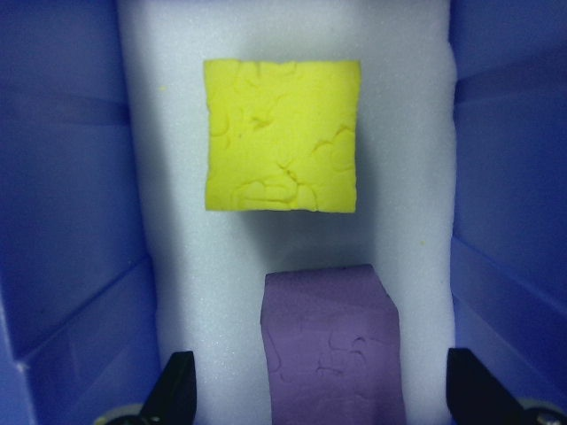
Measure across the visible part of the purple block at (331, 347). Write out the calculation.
Real span ≈ 5.6 cm
Edges: (266, 352), (399, 343)
Span in the image = sqrt((399 - 266)^2 + (352 - 343)^2) = 133 px
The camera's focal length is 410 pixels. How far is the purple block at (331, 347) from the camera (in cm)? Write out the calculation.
Depth = focal length * real span / span in the image = 410 * 5.6 / 133 = 17.3 cm
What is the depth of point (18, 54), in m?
0.138
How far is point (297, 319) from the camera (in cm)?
17.4
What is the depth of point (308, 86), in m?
0.152
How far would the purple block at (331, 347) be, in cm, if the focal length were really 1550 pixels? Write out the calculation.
Depth = focal length * real span / span in the image = 1550 * 5.6 / 133 = 65.3 cm
